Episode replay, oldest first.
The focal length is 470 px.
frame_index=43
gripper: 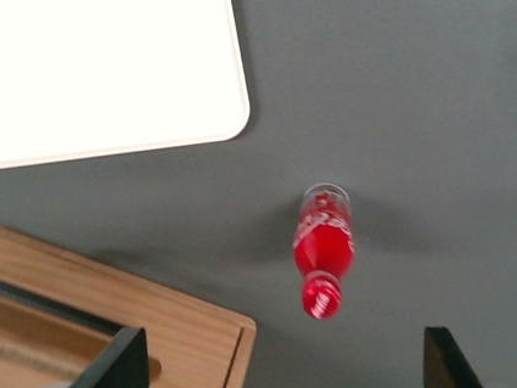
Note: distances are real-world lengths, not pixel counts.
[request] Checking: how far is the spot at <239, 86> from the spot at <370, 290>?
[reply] The spot at <239, 86> and the spot at <370, 290> are 27.0 centimetres apart.
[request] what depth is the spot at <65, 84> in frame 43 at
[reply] The photo places the spot at <65, 84> in frame 43 at a depth of 49.1 centimetres.
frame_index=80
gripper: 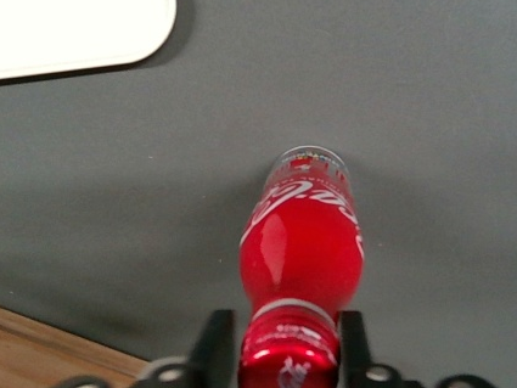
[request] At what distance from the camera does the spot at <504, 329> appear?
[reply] The spot at <504, 329> appears at a camera distance of 31.1 centimetres.
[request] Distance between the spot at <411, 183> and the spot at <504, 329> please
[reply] The real-world distance between the spot at <411, 183> and the spot at <504, 329> is approximately 12.8 centimetres.
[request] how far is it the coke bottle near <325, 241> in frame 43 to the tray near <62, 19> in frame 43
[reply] A straight line from the coke bottle near <325, 241> in frame 43 to the tray near <62, 19> in frame 43 would be 33.2 centimetres long.
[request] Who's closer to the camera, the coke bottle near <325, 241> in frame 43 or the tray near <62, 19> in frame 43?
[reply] Checking the coke bottle near <325, 241> in frame 43 against the tray near <62, 19> in frame 43, the one with less depth is the coke bottle.
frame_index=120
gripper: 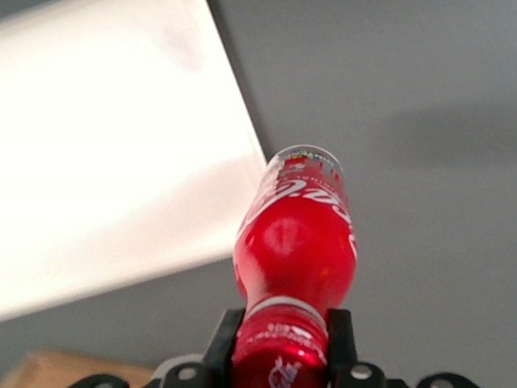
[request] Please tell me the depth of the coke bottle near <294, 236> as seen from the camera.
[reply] The depth of the coke bottle near <294, 236> is 17.6 centimetres.
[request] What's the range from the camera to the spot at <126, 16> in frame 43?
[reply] The spot at <126, 16> in frame 43 appears at a camera distance of 45.9 centimetres.
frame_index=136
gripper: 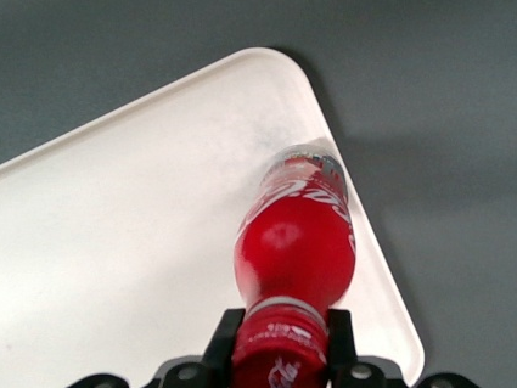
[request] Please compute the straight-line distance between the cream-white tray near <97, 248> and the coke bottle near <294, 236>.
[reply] Measured point to point, the cream-white tray near <97, 248> and the coke bottle near <294, 236> are 22.6 centimetres apart.
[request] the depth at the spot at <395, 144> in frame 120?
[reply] The camera is separated from the spot at <395, 144> in frame 120 by 42.9 centimetres.
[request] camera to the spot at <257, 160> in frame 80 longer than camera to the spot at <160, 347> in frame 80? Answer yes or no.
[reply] no
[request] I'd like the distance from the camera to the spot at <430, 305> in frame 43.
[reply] The distance between the lens and the spot at <430, 305> in frame 43 is 53.0 centimetres.
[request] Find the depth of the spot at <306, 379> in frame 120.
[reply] The spot at <306, 379> in frame 120 sits 12.3 centimetres from the camera.
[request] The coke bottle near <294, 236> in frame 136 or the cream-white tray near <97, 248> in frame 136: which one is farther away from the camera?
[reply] Of the coke bottle near <294, 236> in frame 136 and the cream-white tray near <97, 248> in frame 136, the one farther from the camera is the cream-white tray.
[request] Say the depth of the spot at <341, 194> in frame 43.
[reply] The photo places the spot at <341, 194> in frame 43 at a depth of 49.3 centimetres.
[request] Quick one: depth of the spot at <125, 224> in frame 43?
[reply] From where the picture was taken, the spot at <125, 224> in frame 43 is about 54.2 centimetres away.
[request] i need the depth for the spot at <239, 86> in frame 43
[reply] Measured from the camera, the spot at <239, 86> in frame 43 is 46.7 centimetres away.
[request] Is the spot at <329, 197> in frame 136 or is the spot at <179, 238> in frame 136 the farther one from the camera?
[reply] Depth comparison of the spot at <329, 197> in frame 136 and the spot at <179, 238> in frame 136: the farther is the spot at <179, 238> in frame 136.
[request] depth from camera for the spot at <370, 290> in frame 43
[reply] The camera depth at the spot at <370, 290> in frame 43 is 53.3 centimetres.
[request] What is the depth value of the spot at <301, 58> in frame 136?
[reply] From the lens, the spot at <301, 58> in frame 136 is about 29.7 centimetres away.
